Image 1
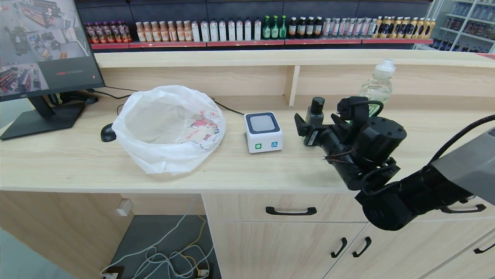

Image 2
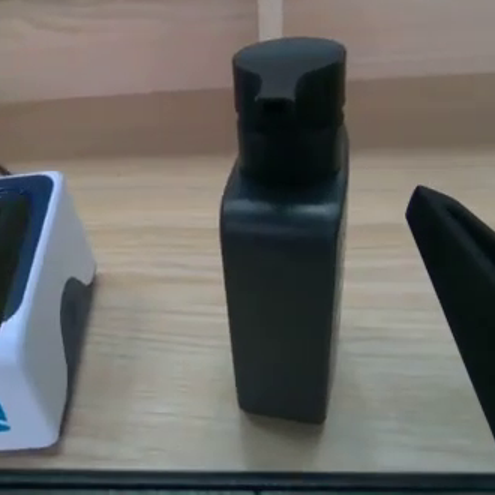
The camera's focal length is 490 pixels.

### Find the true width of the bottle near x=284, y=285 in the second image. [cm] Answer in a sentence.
To grasp the bottle near x=284, y=285 in the second image, the gripper must open about 3.4 centimeters.

